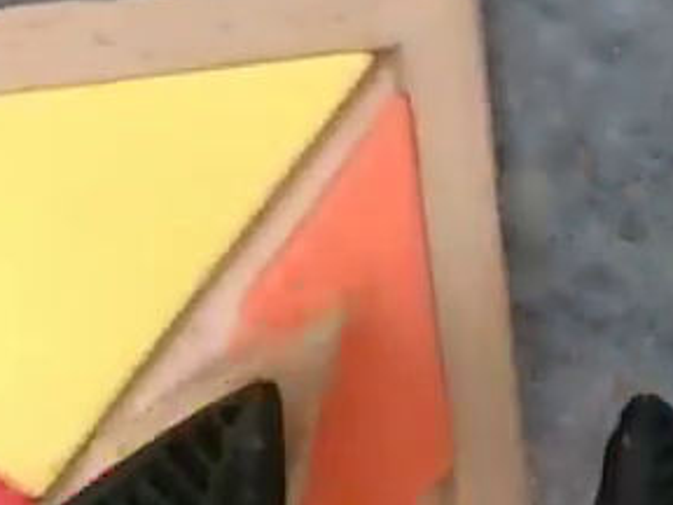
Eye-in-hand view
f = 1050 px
1. Kindly provide the distance between the spot at (536, 251) and the spot at (227, 368).
[A] 5 cm
[B] 8 cm
A
2. Could you estimate how far the spot at (59, 382) is from the camera?
[A] 22 cm
[B] 13 cm
B
3. what's the real distance the spot at (59, 382) to the spot at (209, 501)
[A] 7 cm
[B] 1 cm
[C] 4 cm
[D] 2 cm
C
4. Let me know the depth of the spot at (43, 167).
[A] 6 cm
[B] 13 cm
B
5. The spot at (347, 274) is how far from the spot at (43, 167)?
[A] 8 cm
[B] 1 cm
[C] 2 cm
[D] 4 cm
D
6. How far from the camera would you say the spot at (38, 192) is?
[A] 13 cm
[B] 25 cm
[C] 7 cm
[D] 46 cm
A
7. Is the spot at (536, 251) located more distant from the camera compared to the spot at (209, 501)?
[A] Yes
[B] No
A
